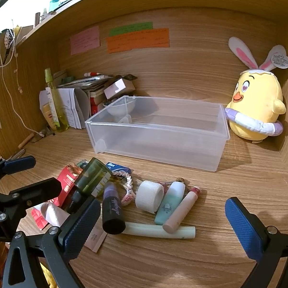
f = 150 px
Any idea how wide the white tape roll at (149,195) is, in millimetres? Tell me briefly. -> Close to 35 mm.
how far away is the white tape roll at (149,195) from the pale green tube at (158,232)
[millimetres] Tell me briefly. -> Around 46 mm, point to point.
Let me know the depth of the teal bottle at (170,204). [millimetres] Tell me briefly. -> 191 mm from the camera.
